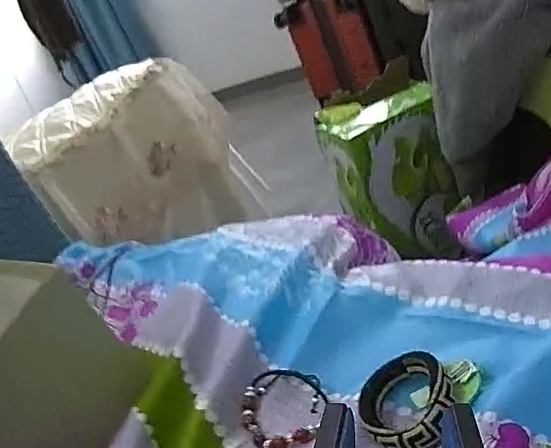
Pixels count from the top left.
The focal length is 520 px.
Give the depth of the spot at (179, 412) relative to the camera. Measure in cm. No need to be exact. Its depth is about 30 centimeters.
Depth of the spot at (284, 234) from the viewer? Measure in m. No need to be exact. Roughly 0.42 meters from the viewpoint.
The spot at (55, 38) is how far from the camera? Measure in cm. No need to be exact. 163 centimeters from the camera.
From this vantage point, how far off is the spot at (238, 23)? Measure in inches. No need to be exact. Its depth is about 90 inches.
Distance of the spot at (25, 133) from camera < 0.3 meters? No.
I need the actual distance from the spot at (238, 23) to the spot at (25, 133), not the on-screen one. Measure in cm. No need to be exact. Straight line: 179 centimeters.
